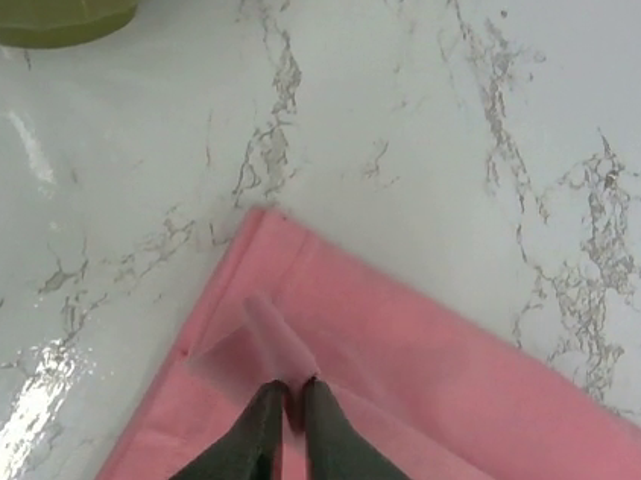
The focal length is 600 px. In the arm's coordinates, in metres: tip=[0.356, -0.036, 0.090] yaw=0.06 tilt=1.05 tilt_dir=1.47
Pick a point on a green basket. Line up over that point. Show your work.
Green basket: at (11, 2)
Going straight down, the gripper lands at: (292, 398)
Error right in the image ≈ -0.077 m
Error up in the image ≈ 0.117 m
Image right, in the arm's axes = (cos(yaw), sin(yaw)) = (cos(0.06), sin(0.06)) = (0.998, 0.060)
Image up, in the arm's axes = (-sin(yaw), cos(yaw)) = (-0.060, 0.998)
Move = error right × image right + error up × image up = -0.077 × (0.998, 0.060) + 0.117 × (-0.060, 0.998) = (-0.084, 0.112) m
Target = tip + move = (0.356, -0.036) + (-0.084, 0.112) = (0.272, 0.076) m
Length of the move = √((-0.084)² + 0.112²) = 0.140 m
Lined up before the move (within 0.02 m)? 0.140 ≥ 0.02, so no
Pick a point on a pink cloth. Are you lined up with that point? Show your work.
Pink cloth: at (477, 421)
Going straight down, the gripper lands at: (292, 398)
Error right in the image ≈ 0.098 m
Error up in the image ≈ -0.008 m
Image right, in the arm's axes = (cos(yaw), sin(yaw)) = (cos(0.06), sin(0.06)) = (0.998, 0.060)
Image up, in the arm's axes = (-sin(yaw), cos(yaw)) = (-0.060, 0.998)
Move = error right × image right + error up × image up = 0.098 × (0.998, 0.060) + (-0.008) × (-0.060, 0.998) = (0.098, -0.002) m
Target = tip + move = (0.356, -0.036) + (0.098, -0.002) = (0.454, -0.038) m
Length of the move = √(0.098² + (-0.002)²) = 0.098 m
Lined up (within 0.02 m)? 0.098 ≥ 0.02, so no
